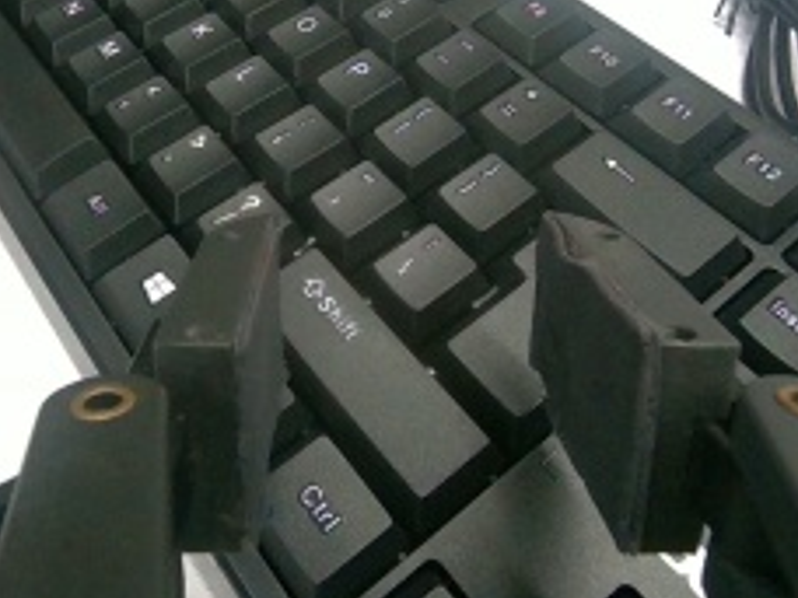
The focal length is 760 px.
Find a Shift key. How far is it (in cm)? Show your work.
Location: (397, 421)
Edges: (330, 424), (412, 354)
Apparent span = √((412 − 330)² + (424 − 354)²) = 108 px
True span ≈ 1.7 cm
Depth = focal length × true span ÷ apparent span = 760 × 1.7 ÷ 108 = 12.0 cm
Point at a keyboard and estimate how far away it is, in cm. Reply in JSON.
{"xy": [222, 40], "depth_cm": 16.7}
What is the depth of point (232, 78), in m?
0.160
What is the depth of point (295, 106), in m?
0.157
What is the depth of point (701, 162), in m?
0.142
